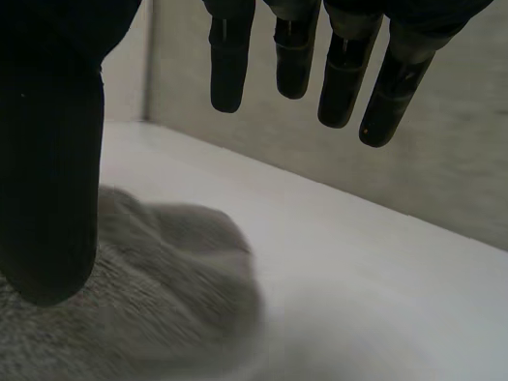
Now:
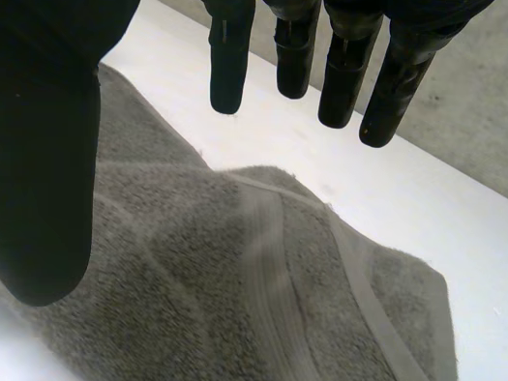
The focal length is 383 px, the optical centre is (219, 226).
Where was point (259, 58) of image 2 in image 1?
[306, 179]
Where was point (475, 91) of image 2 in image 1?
out of view
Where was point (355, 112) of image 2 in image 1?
[432, 226]
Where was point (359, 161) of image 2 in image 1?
[460, 297]
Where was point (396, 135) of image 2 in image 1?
[494, 248]
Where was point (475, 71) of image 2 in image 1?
out of view
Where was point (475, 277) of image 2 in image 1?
out of view
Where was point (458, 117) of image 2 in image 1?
out of view
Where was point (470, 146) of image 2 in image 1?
out of view
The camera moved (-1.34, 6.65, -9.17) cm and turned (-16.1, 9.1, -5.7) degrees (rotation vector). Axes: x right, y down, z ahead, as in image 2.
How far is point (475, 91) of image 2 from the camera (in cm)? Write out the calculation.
Match in image 1: out of view, so can't triangulate
Depth ≈ 56.7 cm
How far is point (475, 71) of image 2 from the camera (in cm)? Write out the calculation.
Match in image 1: out of view, so can't triangulate
Depth ≈ 55.8 cm
